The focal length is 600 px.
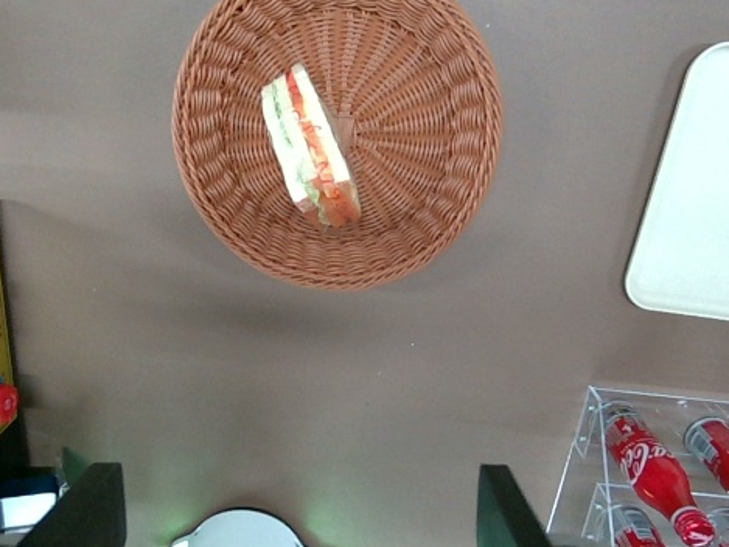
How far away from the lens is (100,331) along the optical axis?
25.94 inches

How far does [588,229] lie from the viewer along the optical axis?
0.62m

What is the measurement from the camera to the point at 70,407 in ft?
2.26

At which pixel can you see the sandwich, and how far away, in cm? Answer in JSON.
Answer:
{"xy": [311, 146], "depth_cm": 49.9}

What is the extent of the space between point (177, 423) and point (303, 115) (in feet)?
1.29

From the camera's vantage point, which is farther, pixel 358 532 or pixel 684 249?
pixel 358 532

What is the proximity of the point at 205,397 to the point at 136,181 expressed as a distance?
0.831 ft

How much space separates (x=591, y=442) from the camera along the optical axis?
2.273 ft

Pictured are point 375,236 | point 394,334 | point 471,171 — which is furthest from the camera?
point 394,334

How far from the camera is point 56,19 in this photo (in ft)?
1.83

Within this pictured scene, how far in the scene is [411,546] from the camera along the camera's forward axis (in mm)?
751

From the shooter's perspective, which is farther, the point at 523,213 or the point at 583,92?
the point at 523,213

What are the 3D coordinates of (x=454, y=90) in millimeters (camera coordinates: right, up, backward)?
(83, 169, -560)

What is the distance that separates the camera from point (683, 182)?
0.60 m

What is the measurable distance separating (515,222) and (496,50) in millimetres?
168

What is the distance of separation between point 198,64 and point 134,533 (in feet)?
1.89

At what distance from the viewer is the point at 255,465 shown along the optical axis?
71.4 cm

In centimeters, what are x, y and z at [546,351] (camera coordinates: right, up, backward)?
(19.9, -8.6, -66.5)

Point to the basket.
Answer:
(338, 118)
